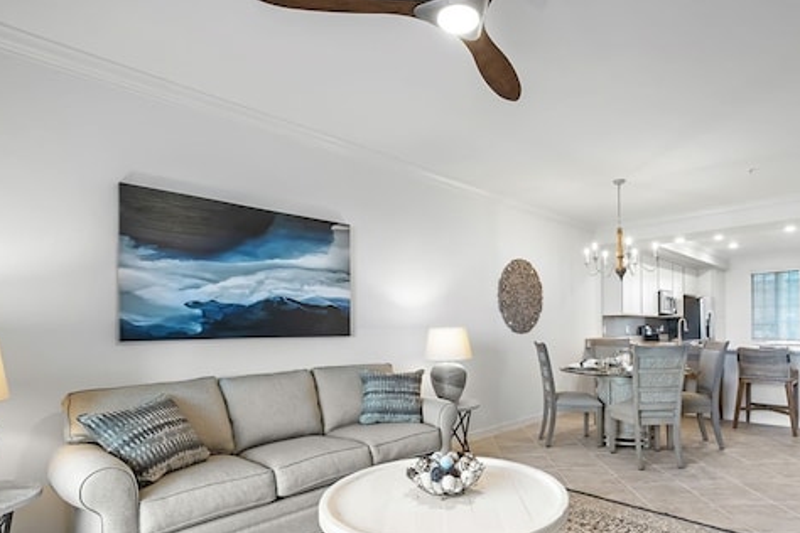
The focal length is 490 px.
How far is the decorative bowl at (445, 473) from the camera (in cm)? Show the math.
Opposite edges: (405, 471), (484, 471)
True span ≈ 33.5 cm
Span in pixels = 484 − 405 = 79 px
Depth = focal length × true span ÷ span in pixels = 490 × 33.5 ÷ 79 = 207.8 cm
